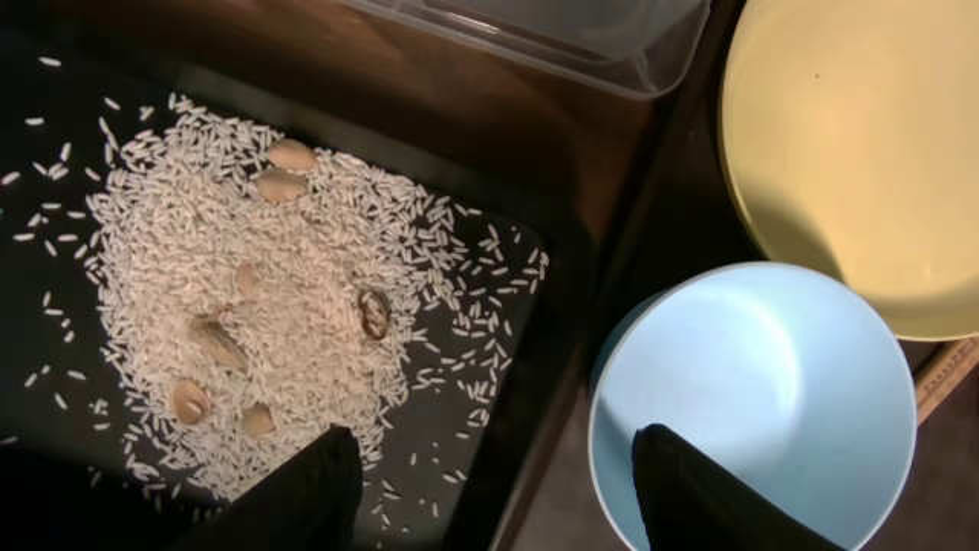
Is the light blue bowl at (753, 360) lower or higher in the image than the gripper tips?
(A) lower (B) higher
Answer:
(B)
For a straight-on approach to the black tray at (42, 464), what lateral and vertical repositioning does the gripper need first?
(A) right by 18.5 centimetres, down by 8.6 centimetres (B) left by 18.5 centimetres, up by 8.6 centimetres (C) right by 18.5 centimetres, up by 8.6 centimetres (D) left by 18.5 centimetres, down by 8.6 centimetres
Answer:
(D)
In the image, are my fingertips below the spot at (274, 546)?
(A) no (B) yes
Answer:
(A)
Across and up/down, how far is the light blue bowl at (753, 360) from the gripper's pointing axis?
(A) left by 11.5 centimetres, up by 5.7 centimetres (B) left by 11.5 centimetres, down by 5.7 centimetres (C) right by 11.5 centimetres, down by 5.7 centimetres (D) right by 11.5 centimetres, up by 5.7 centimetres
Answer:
(C)
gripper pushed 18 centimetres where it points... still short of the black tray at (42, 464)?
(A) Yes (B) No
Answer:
(B)
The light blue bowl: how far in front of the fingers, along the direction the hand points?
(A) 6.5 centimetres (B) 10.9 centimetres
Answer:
(B)
